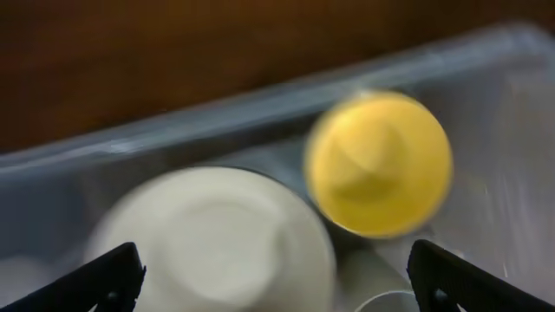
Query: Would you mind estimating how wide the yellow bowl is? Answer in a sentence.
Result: A grasp on the yellow bowl requires a jaw opening of about 4.7 inches.
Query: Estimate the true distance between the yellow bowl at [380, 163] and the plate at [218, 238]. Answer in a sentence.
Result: The actual distance between the yellow bowl and the plate is close to 7.0 inches.
